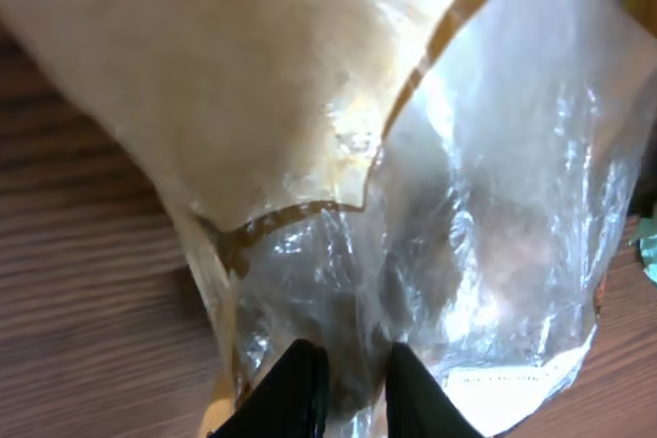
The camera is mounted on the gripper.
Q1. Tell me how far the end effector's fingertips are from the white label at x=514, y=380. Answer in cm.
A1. 7.4 centimeters.

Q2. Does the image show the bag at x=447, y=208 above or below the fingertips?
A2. Above.

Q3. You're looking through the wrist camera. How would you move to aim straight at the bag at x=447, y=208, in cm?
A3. 2.9 centimeters right and 2.4 centimeters up.

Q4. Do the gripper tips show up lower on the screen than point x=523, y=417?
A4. No.

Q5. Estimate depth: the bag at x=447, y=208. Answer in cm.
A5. 11.5 centimeters.

